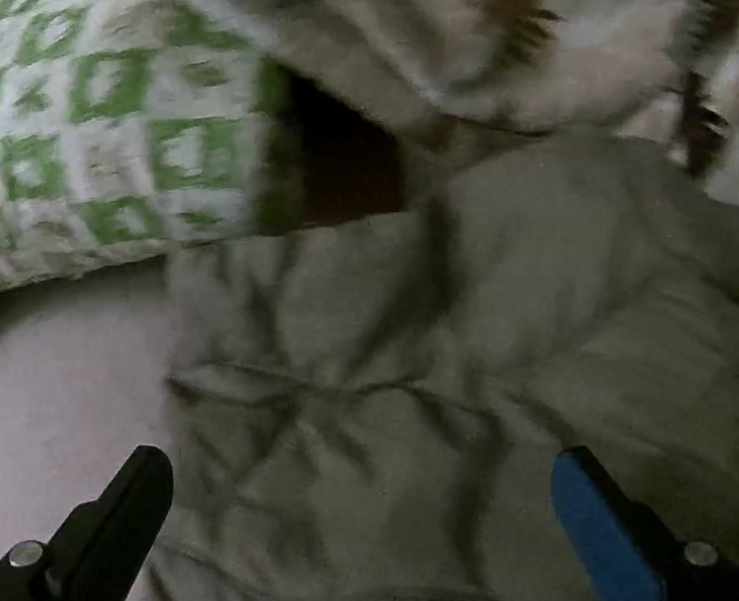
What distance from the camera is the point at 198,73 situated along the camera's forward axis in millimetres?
207

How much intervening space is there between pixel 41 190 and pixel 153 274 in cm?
14.4

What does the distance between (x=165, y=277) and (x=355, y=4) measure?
0.237 meters

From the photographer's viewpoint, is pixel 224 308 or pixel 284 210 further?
pixel 284 210

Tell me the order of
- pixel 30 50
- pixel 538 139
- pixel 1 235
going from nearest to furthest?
pixel 30 50 < pixel 1 235 < pixel 538 139

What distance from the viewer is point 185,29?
0.677 ft

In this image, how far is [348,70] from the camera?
0.783ft

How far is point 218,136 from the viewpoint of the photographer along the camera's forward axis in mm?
212

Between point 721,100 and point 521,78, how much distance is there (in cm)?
17.2

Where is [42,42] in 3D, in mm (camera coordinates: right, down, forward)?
(-170, -137, 192)

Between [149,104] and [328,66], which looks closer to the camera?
[149,104]

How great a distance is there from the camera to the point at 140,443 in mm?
268

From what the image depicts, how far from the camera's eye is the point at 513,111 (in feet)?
0.892

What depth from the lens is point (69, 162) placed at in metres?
0.206

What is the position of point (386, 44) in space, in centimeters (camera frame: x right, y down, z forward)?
(1.0, -13.4, 23.4)

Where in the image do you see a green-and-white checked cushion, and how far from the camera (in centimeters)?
[24, 140], 19.9 centimeters

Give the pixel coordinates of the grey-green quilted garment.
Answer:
(442, 406)

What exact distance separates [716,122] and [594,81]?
0.115 m

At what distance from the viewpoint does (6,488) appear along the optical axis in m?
0.239
